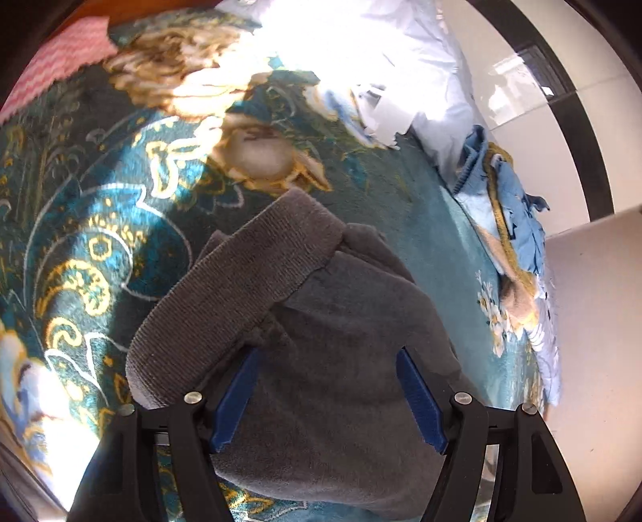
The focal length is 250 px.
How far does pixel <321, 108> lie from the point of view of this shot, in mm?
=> 257
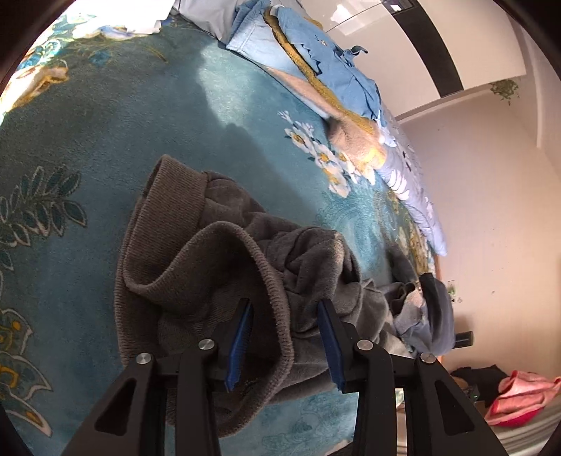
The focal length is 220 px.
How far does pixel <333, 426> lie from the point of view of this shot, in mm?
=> 223
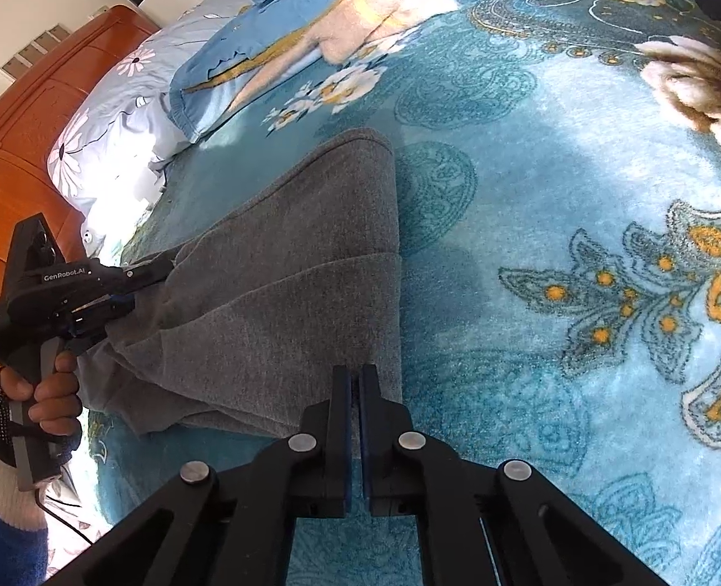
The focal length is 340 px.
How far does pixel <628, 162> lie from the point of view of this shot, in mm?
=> 130
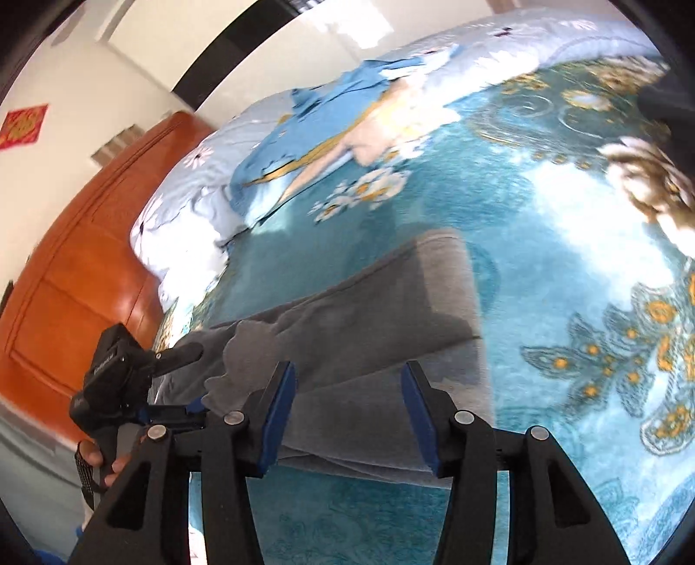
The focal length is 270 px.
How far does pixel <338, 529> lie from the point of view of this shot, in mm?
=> 147
